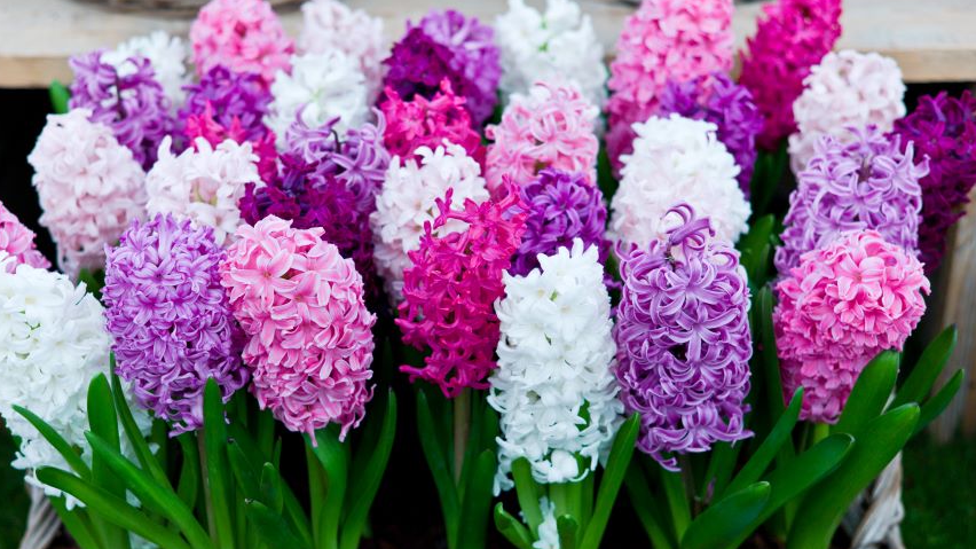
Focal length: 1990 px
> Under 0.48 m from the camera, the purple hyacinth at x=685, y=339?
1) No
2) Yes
1
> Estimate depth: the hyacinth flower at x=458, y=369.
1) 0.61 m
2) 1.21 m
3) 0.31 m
2
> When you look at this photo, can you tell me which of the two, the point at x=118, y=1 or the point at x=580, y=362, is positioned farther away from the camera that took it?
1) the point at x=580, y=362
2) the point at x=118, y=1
2
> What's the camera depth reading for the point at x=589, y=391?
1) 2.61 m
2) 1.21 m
2
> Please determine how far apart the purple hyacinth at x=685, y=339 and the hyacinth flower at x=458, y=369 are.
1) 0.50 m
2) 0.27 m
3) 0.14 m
3
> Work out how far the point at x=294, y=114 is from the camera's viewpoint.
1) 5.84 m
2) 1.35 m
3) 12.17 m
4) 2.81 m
2
